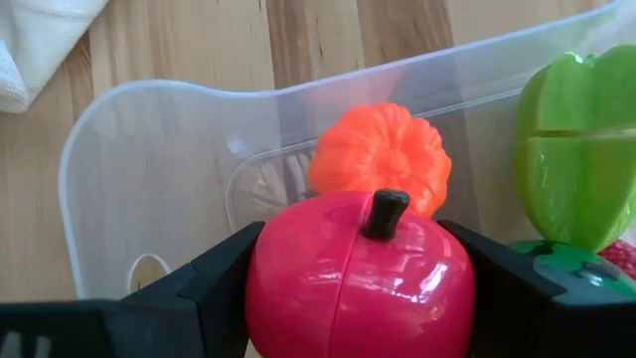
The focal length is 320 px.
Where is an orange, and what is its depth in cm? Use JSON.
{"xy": [383, 158], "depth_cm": 11.0}
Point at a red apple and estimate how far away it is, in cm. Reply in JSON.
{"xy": [360, 283], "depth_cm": 6.7}
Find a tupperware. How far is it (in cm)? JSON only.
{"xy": [149, 149], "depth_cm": 15.1}
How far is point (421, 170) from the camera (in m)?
0.110
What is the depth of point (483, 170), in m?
0.149
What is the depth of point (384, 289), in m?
0.067
